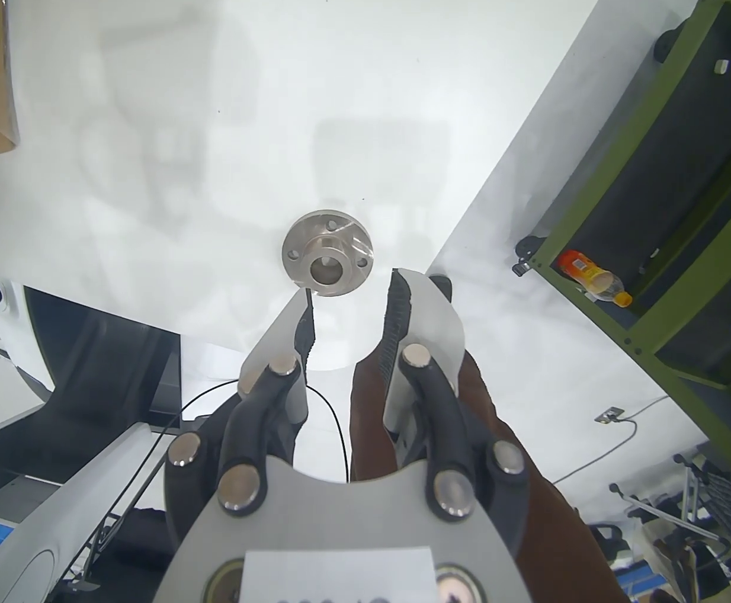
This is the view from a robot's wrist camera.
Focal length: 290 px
Do you have the metal flange in sight? Reply YES or NO.
YES
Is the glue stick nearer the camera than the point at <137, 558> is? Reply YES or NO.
I'd need a view that shows the glue stick, and this one doesn't.
